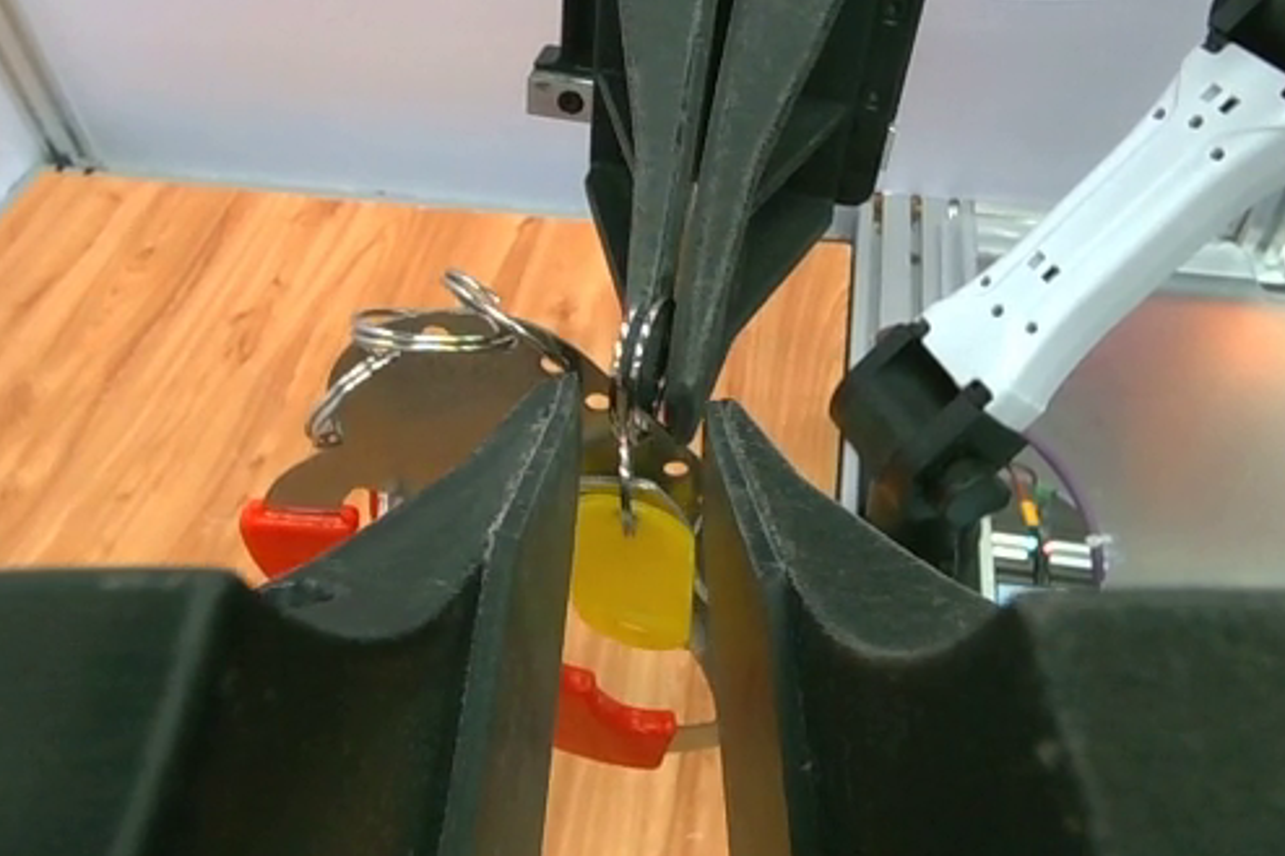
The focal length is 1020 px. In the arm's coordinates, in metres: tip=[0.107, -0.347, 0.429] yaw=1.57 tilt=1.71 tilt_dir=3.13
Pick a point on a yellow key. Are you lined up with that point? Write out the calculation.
Yellow key: at (633, 576)
Where the gripper would land if lowered straight down: (638, 473)
Error right in the image ≈ -0.002 m
Error up in the image ≈ -0.010 m
Image right, in the arm's axes = (cos(yaw), sin(yaw)) = (cos(1.57), sin(1.57)) = (0.001, 1.000)
Image up, in the arm's axes = (-sin(yaw), cos(yaw)) = (-1.000, 0.001)
Move = error right × image right + error up × image up = -0.002 × (0.001, 1.000) + (-0.010) × (-1.000, 0.001) = (0.010, -0.002) m
Goal = tip + move = (0.107, -0.347) + (0.010, -0.002) = (0.117, -0.349) m
Distance to move = √(0.010² + (-0.002)²) = 0.010 m
Lined up (within 0.02 m)? 0.010 < 0.02, so yes
